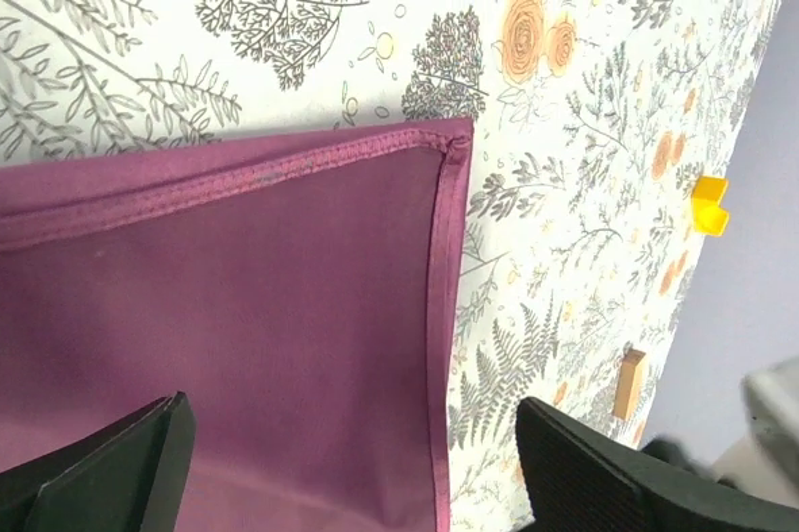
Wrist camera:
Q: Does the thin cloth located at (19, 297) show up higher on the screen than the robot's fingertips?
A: Yes.
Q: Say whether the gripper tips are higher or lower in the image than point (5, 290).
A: The gripper tips are lower in the image.
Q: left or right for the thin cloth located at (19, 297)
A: Left for the thin cloth.
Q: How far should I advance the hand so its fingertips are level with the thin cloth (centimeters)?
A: About 1.6 cm along the axis.
